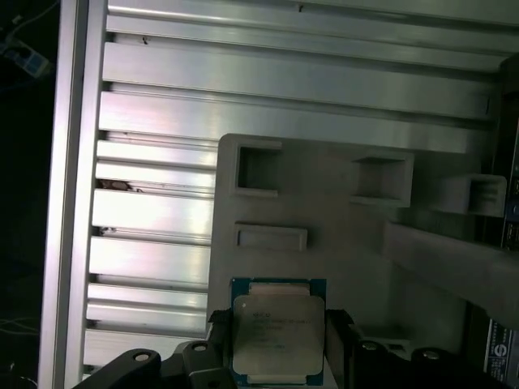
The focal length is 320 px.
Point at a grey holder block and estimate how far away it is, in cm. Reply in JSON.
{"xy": [383, 174], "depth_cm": 25.7}
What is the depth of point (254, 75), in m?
0.260
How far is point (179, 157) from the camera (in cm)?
26.3
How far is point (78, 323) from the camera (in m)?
0.267
